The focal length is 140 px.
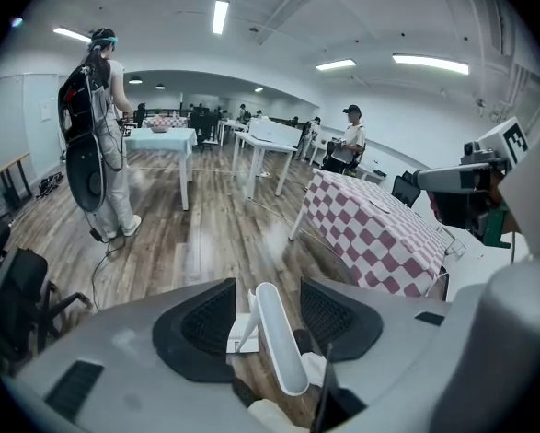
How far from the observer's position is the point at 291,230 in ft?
5.089

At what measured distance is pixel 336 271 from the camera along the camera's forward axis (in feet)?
4.039

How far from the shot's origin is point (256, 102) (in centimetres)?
459.6

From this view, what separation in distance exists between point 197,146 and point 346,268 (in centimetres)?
421.9

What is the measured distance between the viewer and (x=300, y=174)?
10.807 ft

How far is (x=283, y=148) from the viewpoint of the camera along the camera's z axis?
161.1 centimetres

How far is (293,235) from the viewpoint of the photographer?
1.382 m

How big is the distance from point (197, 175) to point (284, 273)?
1.950m

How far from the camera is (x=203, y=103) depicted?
4.168 m

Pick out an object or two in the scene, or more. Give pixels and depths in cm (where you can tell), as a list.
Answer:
- pan [240,333]: 67.1 cm
- handle [280,344]

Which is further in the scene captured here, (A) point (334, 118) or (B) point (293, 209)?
(A) point (334, 118)

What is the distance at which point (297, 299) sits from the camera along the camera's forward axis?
0.945 m

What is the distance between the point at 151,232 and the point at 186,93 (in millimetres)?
5821

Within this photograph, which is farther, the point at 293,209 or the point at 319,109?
the point at 319,109

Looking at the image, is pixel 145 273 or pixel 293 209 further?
pixel 293 209

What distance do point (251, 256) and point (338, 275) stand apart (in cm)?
82.6

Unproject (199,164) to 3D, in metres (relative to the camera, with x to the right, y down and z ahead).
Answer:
(-1.352, -0.989, 2.402)

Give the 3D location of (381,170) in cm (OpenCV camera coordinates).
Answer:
(279.8, -112.9, 287.3)
